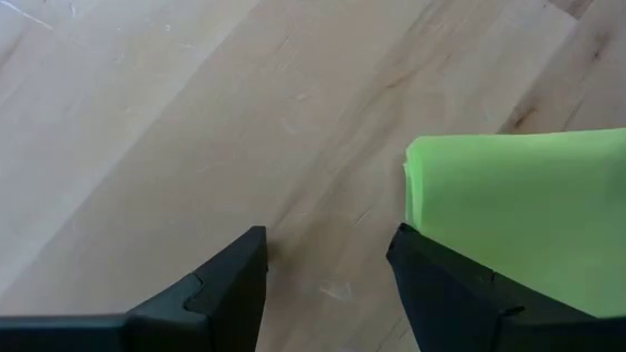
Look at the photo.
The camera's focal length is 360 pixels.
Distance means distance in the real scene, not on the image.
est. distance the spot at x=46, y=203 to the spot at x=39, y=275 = 0.8 in
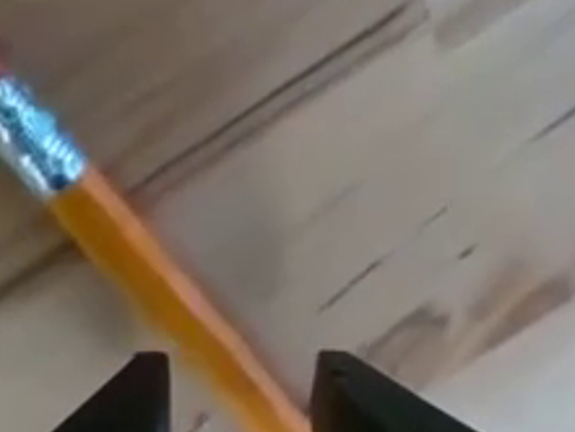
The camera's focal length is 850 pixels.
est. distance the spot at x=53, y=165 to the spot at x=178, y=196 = 0.7 in
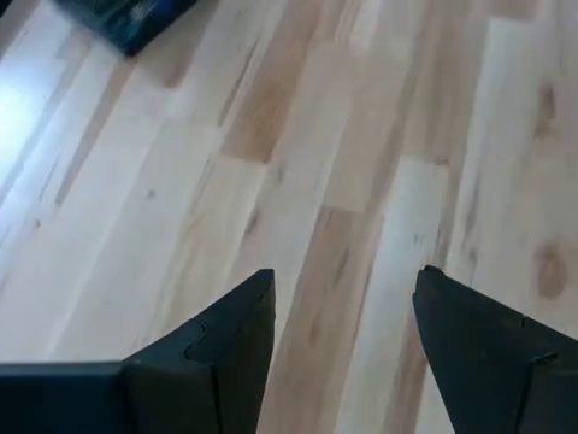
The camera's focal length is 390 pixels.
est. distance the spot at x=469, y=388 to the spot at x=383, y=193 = 7.6 in
